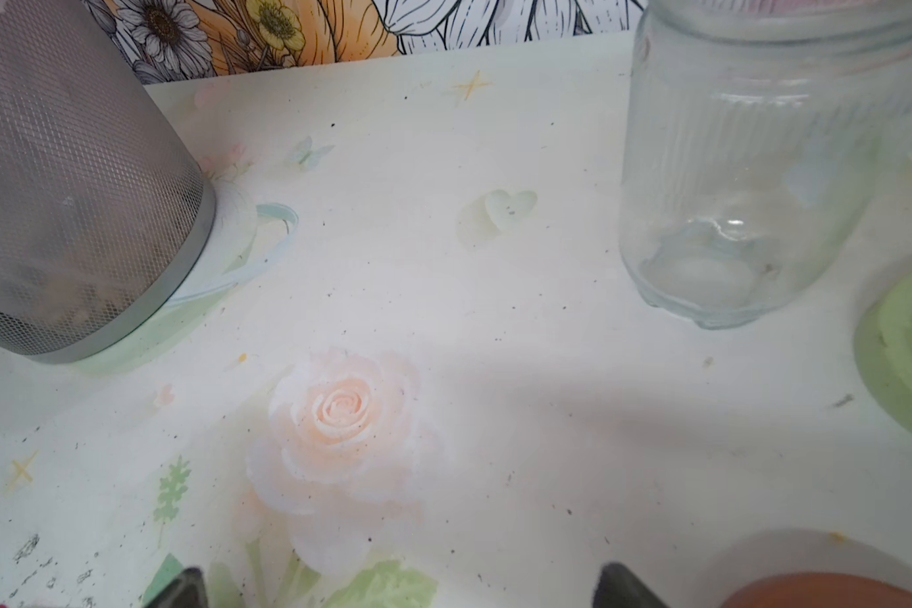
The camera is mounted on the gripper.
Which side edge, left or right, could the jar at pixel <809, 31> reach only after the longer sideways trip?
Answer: Left.
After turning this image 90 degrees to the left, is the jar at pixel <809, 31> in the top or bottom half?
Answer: Top.
